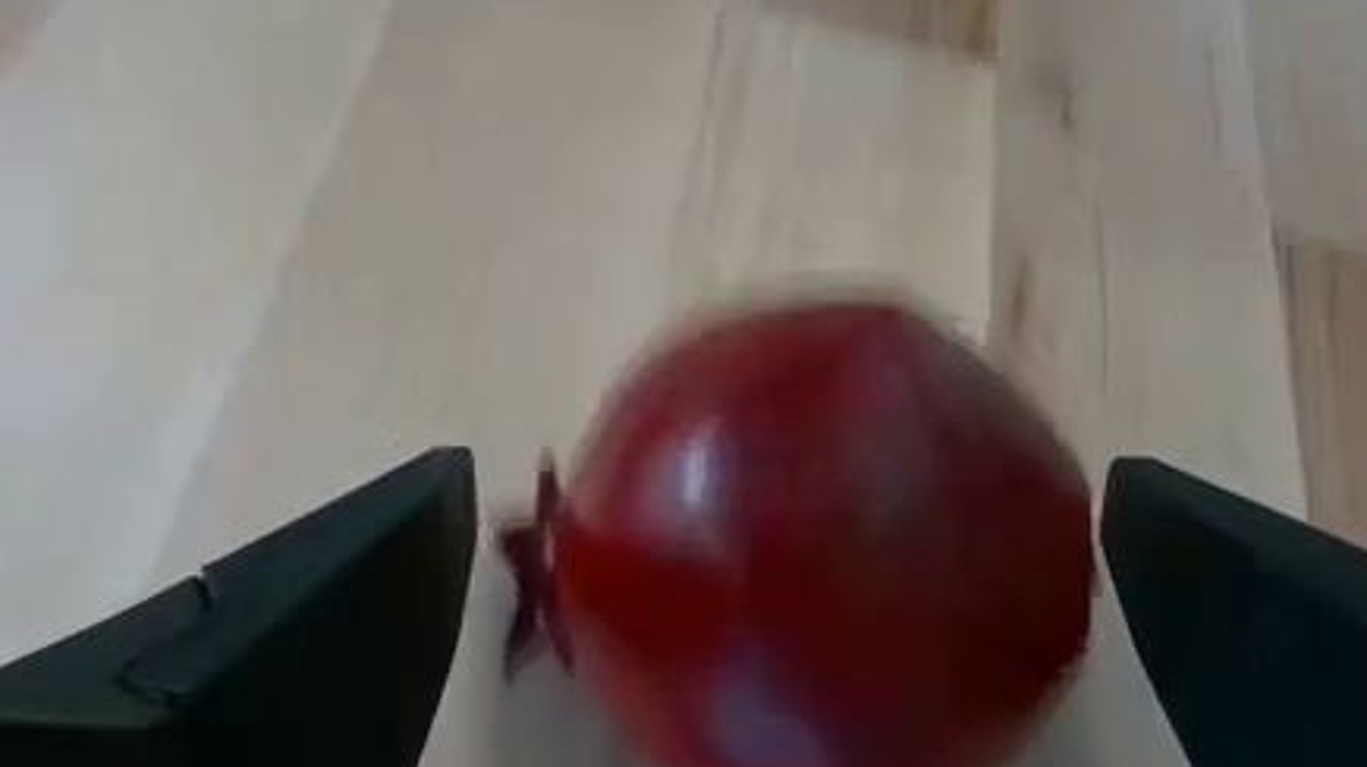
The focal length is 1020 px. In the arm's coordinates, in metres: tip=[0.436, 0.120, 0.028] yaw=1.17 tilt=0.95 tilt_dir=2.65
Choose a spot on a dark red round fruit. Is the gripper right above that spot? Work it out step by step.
Dark red round fruit: pixel (831, 551)
Going straight down, the gripper lands at: (801, 519)
Error right in the image ≈ -0.005 m, ignoring height (the point only appears right of the landing spot because of the viewpoint)
Error up in the image ≈ -0.017 m
Image right, in the arm's axes = (cos(yaw), sin(yaw)) = (cos(1.17), sin(1.17)) = (0.390, 0.921)
Image up, in the arm's axes = (-sin(yaw), cos(yaw)) = (-0.921, 0.390)
Move = error right × image right + error up × image up = -0.005 × (0.390, 0.921) + (-0.017) × (-0.921, 0.390) = (0.014, -0.011) m
New position = tip + move = (0.436, 0.120) + (0.014, -0.011) = (0.450, 0.109) m
Distance to move = √(0.014² + (-0.011)²) = 0.018 m
Lined up (within 0.02 m)? 0.018 < 0.02, so yes
